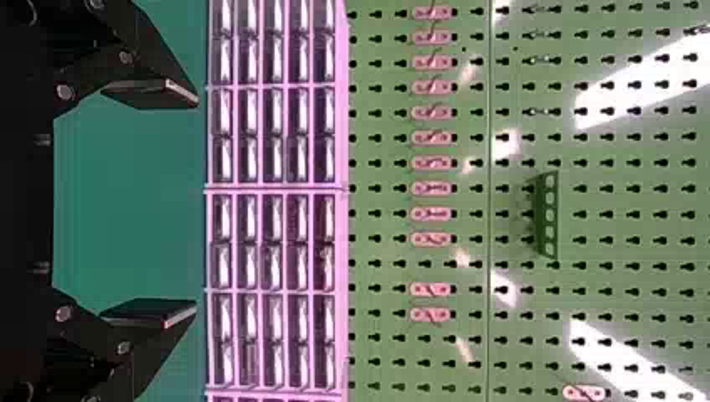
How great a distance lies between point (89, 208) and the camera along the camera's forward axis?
362 mm

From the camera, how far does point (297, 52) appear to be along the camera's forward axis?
0.589 metres

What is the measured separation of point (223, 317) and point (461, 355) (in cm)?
45.9

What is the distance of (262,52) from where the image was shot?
0.587 metres

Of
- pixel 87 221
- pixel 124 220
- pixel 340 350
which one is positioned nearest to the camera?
pixel 87 221

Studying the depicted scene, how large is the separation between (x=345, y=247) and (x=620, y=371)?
0.584 meters

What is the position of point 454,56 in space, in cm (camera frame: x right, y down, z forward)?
(19.5, -29.5, 71.7)

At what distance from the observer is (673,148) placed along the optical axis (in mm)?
687

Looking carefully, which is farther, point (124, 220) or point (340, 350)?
point (340, 350)

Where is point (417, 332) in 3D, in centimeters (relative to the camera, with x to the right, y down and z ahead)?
(12.2, 25.7, 72.3)

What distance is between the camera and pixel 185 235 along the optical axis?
0.538 metres

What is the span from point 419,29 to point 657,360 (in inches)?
31.27

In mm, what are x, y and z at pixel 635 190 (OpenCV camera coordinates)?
(547, -28, 701)

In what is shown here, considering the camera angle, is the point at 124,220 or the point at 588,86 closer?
the point at 124,220

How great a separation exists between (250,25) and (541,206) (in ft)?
2.001

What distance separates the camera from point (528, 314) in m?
0.716

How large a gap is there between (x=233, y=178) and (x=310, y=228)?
0.502ft

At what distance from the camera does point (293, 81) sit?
1.940 ft

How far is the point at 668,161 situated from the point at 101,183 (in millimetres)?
926

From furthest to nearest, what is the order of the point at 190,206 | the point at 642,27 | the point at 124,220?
the point at 642,27 → the point at 190,206 → the point at 124,220

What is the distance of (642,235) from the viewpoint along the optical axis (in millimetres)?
690

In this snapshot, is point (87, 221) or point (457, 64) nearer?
point (87, 221)

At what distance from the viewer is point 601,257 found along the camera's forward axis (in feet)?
2.284
